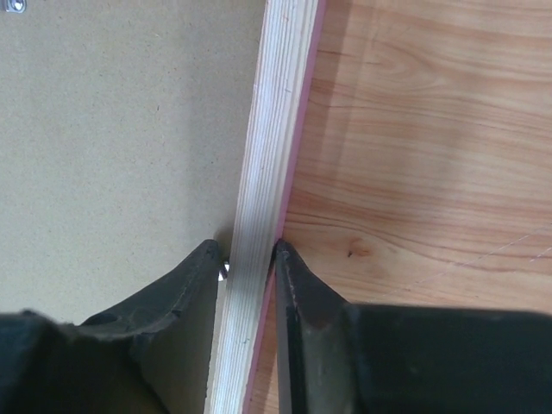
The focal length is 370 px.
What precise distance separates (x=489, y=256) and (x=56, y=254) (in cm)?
18.8

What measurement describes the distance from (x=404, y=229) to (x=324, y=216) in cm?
3.0

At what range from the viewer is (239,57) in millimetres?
129

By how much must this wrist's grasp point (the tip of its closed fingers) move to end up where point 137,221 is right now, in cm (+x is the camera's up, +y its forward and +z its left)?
(1.1, 0.8, 4.6)

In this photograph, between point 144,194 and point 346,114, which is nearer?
point 346,114

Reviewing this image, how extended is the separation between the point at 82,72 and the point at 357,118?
0.109 metres

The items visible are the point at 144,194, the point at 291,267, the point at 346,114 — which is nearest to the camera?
the point at 291,267

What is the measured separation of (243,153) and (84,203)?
0.255 feet

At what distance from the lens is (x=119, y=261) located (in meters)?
0.167

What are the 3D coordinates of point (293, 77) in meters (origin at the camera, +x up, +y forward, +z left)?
(0.040, 0.115, -0.005)

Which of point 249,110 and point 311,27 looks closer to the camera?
point 311,27

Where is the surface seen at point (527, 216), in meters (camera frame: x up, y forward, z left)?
(-0.003, 0.131, -0.086)

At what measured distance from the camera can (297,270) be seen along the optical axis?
0.107 metres

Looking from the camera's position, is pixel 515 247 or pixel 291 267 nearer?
pixel 291 267

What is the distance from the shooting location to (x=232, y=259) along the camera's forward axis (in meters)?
0.141

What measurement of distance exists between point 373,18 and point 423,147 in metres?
0.046

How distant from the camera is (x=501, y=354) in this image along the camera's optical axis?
32mm

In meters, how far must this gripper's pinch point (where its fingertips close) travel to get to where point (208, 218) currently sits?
0.019

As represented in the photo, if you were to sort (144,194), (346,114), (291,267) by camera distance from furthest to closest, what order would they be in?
1. (144,194)
2. (346,114)
3. (291,267)

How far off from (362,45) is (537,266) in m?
0.100

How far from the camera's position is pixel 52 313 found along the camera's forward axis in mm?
190

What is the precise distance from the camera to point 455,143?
12.8 centimetres

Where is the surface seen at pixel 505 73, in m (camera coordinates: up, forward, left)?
(0.041, 0.117, -0.071)

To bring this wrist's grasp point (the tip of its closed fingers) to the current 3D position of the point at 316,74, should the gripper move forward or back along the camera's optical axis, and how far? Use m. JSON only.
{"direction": "back", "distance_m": 0.020}

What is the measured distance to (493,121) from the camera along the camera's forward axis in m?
0.123

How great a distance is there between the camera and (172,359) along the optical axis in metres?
0.074

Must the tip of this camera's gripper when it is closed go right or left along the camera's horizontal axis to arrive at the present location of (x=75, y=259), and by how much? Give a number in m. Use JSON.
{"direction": "left", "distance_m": 0.083}
